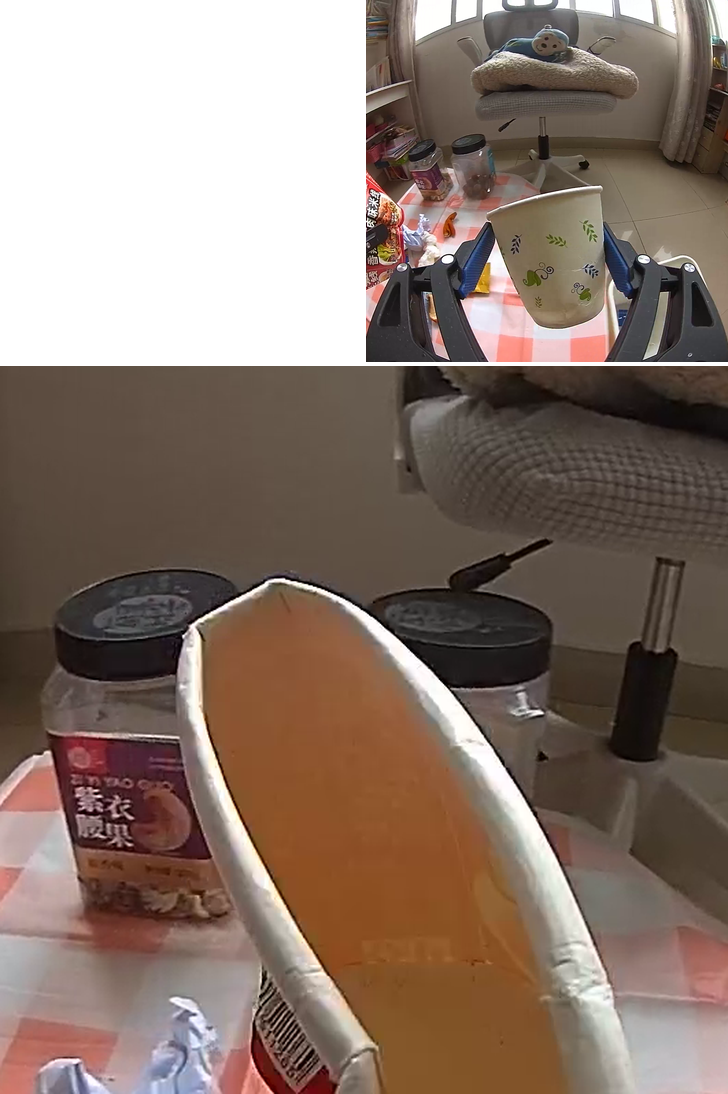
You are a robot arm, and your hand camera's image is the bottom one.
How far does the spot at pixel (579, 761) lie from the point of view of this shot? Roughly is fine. 84 cm.
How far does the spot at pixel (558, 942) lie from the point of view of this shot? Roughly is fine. 7 cm.
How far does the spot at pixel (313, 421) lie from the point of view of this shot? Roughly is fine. 118 cm.
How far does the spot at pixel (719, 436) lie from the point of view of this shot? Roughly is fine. 49 cm.
